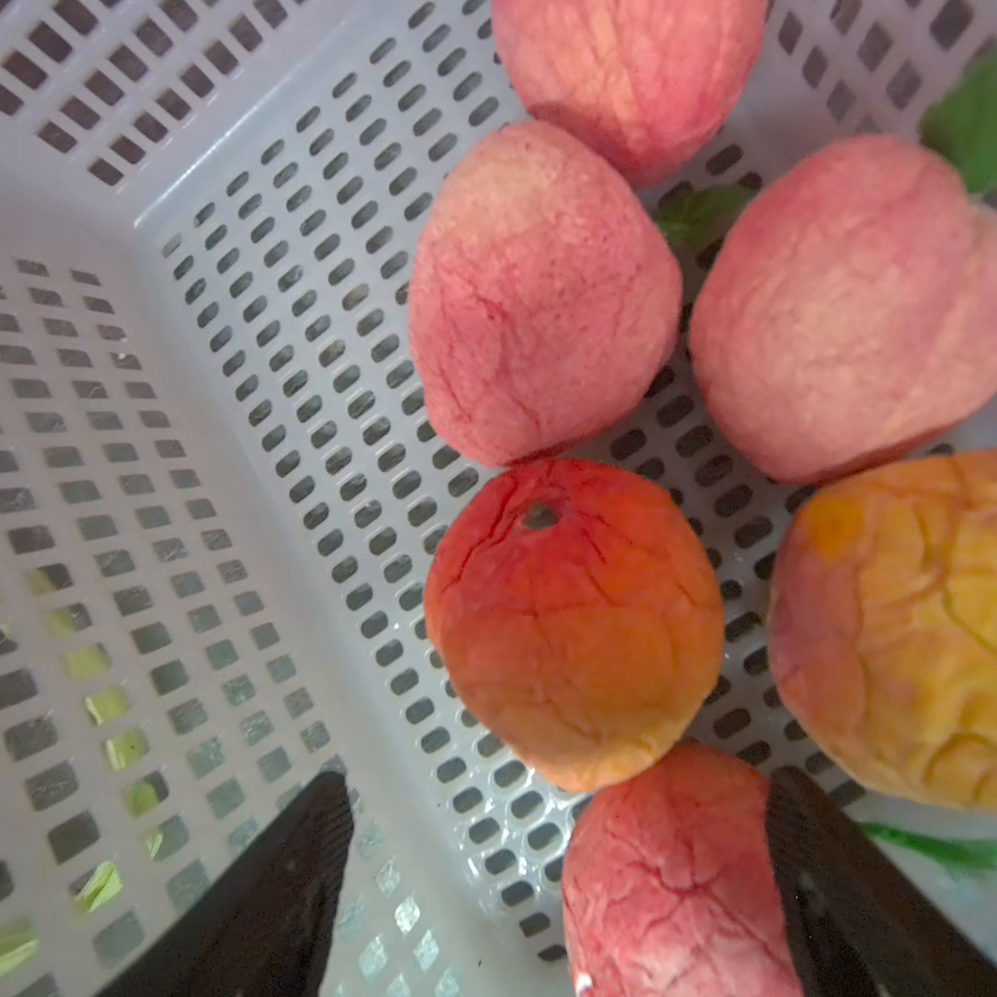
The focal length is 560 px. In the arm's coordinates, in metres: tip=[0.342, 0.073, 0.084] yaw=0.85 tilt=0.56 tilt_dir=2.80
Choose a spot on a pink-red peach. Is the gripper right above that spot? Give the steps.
Pink-red peach: pixel (677, 881)
Where the gripper would land: (573, 763)
Error right in the image ≈ 0.020 m
Error up in the image ≈ -0.020 m
Image right, in the arm's axes = (cos(yaw), sin(yaw)) = (cos(0.85), sin(0.85)) = (0.660, 0.751)
Image up, in the arm's axes = (-sin(yaw), cos(yaw)) = (-0.751, 0.660)
Move = error right × image right + error up × image up = 0.020 × (0.660, 0.751) + (-0.020) × (-0.751, 0.660) = (0.028, 0.002) m
Target = tip + move = (0.342, 0.073) + (0.028, 0.002) = (0.370, 0.075) m
Length of the move = √(0.028² + 0.002²) = 0.028 m
Lined up (within 0.02 m)? 0.028 ≥ 0.02, so no
